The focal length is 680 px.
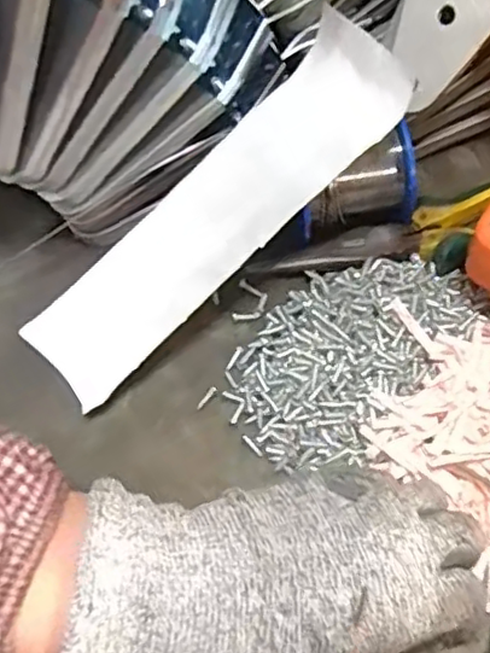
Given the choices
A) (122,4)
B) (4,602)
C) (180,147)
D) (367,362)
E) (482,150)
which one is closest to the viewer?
(4,602)

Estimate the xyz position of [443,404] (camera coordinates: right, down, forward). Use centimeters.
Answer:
(9.3, 3.7, 30.4)

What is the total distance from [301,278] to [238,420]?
0.087m

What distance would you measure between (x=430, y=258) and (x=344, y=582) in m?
0.202

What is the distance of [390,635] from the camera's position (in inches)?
8.05

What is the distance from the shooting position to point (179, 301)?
332mm

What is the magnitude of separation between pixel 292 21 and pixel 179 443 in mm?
238

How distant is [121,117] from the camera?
0.331 m

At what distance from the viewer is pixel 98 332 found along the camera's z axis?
34.2 cm

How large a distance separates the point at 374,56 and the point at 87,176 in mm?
148

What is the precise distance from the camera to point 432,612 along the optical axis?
0.693ft

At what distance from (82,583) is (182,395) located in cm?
14.3

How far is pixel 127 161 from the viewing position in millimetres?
351

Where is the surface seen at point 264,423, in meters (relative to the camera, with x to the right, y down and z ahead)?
(0.011, 0.047, 0.328)

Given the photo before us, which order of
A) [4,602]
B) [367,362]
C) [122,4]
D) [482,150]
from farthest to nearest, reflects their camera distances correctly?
[482,150]
[367,362]
[122,4]
[4,602]

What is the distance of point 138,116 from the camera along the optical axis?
33.4cm

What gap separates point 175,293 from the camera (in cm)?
33.3

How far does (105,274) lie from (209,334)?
58mm

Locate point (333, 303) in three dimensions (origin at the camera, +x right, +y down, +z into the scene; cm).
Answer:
(4.7, -1.1, 34.7)

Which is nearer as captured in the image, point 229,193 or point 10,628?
point 10,628

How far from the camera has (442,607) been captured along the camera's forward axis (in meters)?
0.216

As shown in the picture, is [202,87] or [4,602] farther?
[202,87]

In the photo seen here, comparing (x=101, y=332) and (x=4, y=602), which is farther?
(x=101, y=332)
